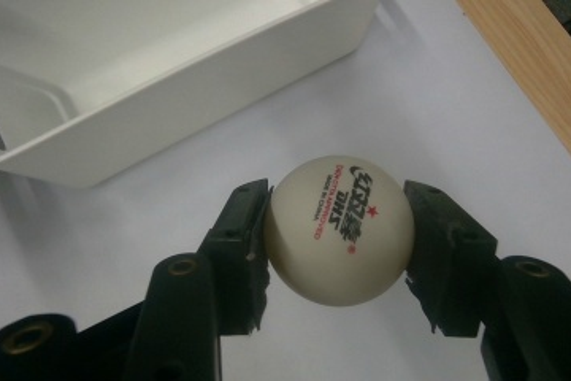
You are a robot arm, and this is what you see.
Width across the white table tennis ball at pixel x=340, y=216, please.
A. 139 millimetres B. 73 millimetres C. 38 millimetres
C
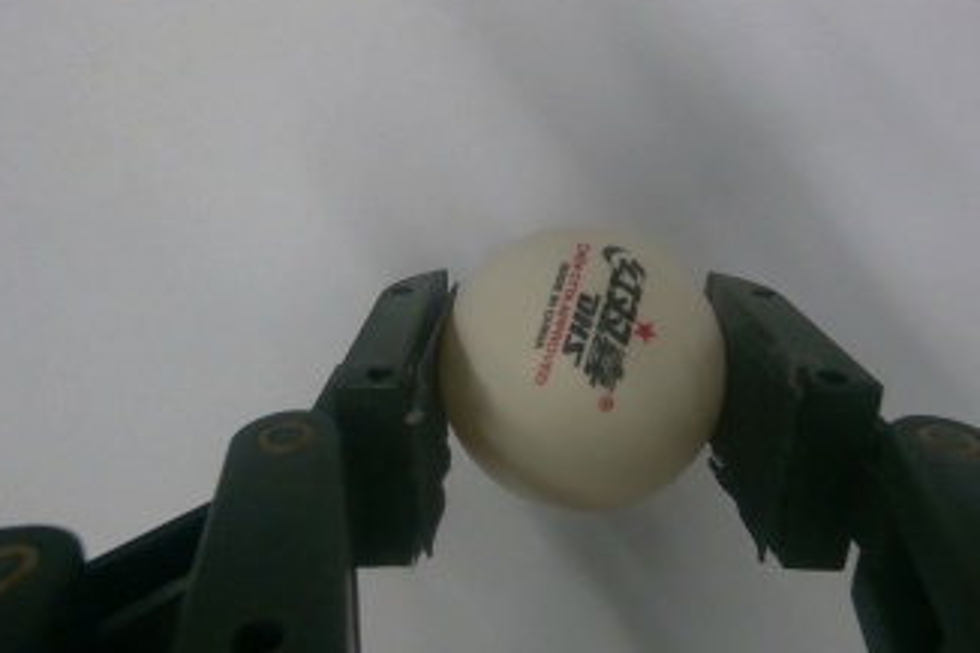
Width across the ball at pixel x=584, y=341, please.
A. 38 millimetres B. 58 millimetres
A
